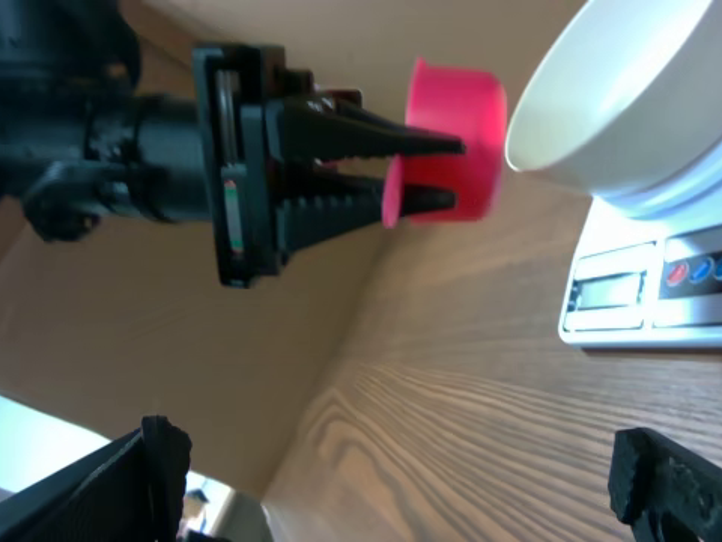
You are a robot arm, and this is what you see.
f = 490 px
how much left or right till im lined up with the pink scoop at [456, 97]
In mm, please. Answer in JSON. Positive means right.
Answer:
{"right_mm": 27}
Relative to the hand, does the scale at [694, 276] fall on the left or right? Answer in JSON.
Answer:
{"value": "right"}
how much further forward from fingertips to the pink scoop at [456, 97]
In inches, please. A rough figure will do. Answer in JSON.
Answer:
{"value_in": 7}
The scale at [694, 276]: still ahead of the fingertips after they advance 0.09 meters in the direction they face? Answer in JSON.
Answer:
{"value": true}
